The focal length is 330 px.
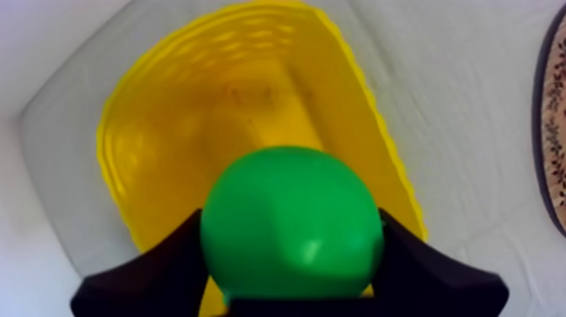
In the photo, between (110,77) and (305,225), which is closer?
(305,225)

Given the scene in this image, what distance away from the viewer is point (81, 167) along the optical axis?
1.081 feet

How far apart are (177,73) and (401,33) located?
19.5 centimetres

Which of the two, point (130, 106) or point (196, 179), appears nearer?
point (130, 106)

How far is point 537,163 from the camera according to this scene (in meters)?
0.263

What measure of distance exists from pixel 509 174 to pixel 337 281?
276mm

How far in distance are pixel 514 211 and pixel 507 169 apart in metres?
0.048

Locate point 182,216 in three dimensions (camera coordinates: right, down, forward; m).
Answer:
(-0.086, 0.048, 0.269)

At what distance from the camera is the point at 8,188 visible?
0.339m

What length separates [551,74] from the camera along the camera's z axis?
0.232 meters

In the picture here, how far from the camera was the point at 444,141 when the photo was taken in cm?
27.6

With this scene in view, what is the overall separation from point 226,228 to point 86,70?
1.032ft

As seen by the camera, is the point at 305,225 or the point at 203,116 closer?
the point at 305,225

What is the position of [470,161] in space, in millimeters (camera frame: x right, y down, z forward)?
(180, 1, 276)

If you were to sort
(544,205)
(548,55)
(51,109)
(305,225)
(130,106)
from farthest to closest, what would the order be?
1. (51,109)
2. (544,205)
3. (548,55)
4. (130,106)
5. (305,225)

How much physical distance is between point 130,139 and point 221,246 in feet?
0.523

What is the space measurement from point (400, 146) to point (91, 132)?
1.067 ft

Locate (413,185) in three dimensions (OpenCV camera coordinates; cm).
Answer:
(12.3, 2.4, 28.8)

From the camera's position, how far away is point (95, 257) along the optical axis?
35.1 centimetres

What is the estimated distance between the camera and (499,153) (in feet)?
0.885

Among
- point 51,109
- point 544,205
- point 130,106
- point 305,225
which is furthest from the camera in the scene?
point 51,109

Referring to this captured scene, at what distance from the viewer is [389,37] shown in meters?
0.266

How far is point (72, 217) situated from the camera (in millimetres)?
345
